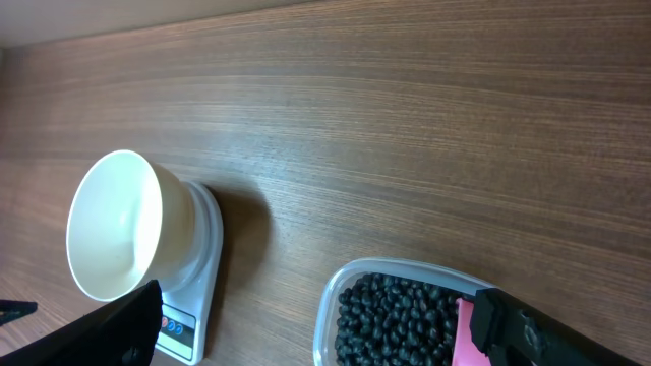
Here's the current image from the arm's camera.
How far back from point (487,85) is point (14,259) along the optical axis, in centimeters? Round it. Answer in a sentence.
Point (14,259) is 33 cm farther back.
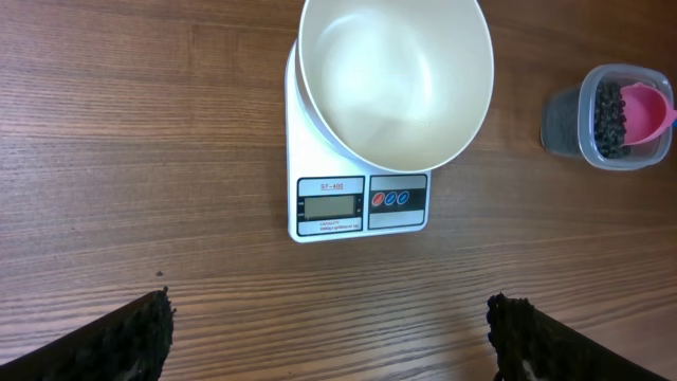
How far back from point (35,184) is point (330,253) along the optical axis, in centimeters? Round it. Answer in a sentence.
Point (330,253) is 9 cm farther back.
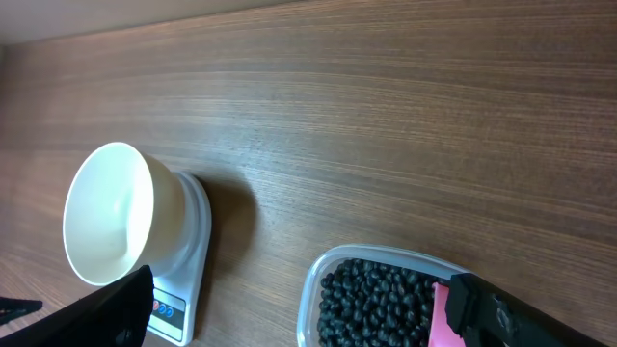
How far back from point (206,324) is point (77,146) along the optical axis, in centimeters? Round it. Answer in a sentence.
Point (77,146) is 20 cm farther back.
